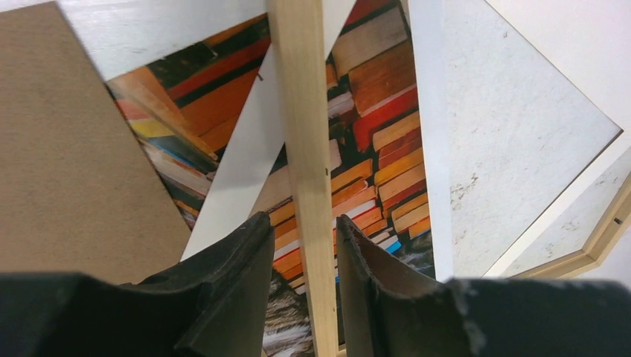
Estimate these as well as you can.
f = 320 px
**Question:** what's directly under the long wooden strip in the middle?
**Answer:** a picture with lots of orange and red shapes

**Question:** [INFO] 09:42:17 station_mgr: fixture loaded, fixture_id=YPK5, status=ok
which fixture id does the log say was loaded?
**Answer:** The log says fixture YPK5 was loaded.

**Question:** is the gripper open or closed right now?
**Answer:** The gripper is partly open, with a gap between its two black fingers.

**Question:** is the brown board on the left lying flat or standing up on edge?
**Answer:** lying flat

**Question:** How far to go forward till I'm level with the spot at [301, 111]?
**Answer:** 3.2 cm

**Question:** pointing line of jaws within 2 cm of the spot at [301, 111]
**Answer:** Nope

